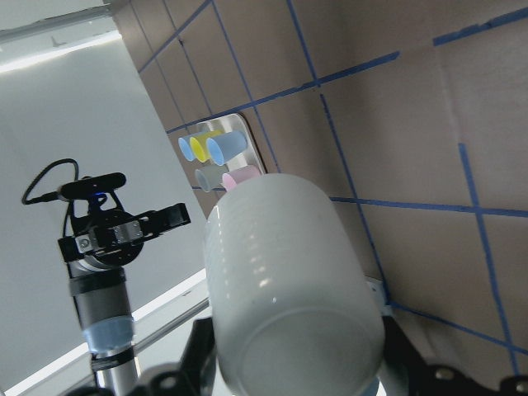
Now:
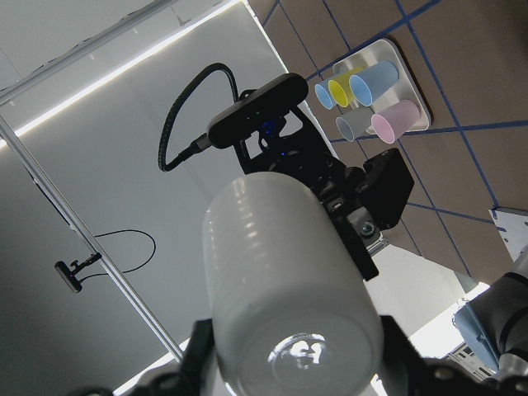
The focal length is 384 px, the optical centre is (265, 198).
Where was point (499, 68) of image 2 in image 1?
[312, 157]
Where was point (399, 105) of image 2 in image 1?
[246, 168]
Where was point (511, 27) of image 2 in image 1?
[319, 131]
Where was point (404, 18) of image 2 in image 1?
[252, 102]
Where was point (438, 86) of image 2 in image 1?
[274, 160]
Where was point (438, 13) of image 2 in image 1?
[275, 107]
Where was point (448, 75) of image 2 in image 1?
[280, 154]
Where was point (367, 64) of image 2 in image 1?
[224, 130]
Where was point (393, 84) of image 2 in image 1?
[242, 151]
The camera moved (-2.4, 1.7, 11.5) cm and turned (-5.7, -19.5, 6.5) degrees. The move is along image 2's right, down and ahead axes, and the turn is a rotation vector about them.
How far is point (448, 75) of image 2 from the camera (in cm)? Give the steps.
Match in image 1: (280, 154)
Lens distortion: small
Without the rotation = (280, 154) rotated by (5.7, 19.5, -6.5) degrees = (411, 100)
Disparity in x = 411 - 448 = -37 px
Pixels from centre = 411 - 265 = 146 px
Depth = (focal length * move right - pixels from centre * move ahead) / disparity = (384 * (-2.4) - 146 * 11.5) / (-37) = (-921.6 - 1679) / (-37) = -2600.6 / (-37) = 70.3 cm
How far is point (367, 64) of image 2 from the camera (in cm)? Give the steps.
Match in image 1: (224, 130)
Lens distortion: small
Without the rotation = (224, 130) rotated by (5.7, 19.5, -6.5) degrees = (347, 85)
Disparity in y = 85 - 64 = 21 px
Pixels from centre = 85 - 198 = -113 px
Depth = (focal length * move down - pixels from centre * move ahead) / disparity = (384 * 1.7 - (-113) * 11.5) / 21 = (652.8 - (-1299.5)) / 21 = 1952.3 / 21 = 93.0 cm
